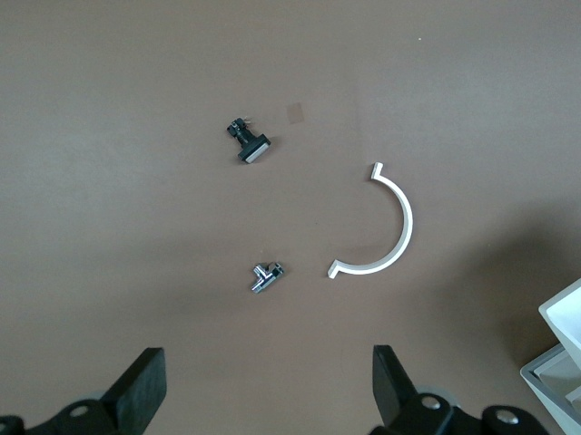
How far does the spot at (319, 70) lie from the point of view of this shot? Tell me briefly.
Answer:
It's about 20.9 inches away.
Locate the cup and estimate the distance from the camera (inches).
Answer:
I can't tell, because I don't see any cup.
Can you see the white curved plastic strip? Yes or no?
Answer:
yes
